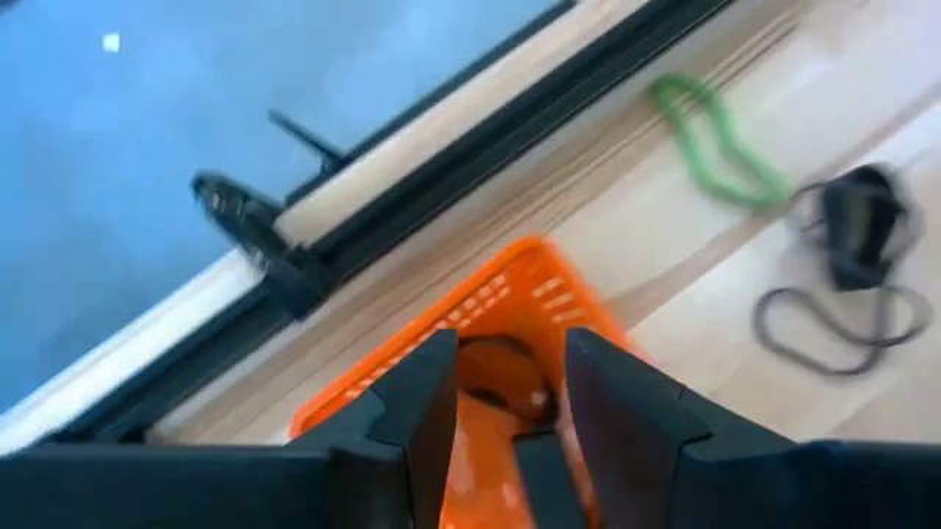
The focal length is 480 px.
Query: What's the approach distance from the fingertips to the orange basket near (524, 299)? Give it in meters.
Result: 0.100 m
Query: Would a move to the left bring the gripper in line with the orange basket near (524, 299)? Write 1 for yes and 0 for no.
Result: 0
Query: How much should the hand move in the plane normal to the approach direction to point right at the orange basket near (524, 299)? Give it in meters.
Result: right 0.012 m, then down 0.030 m
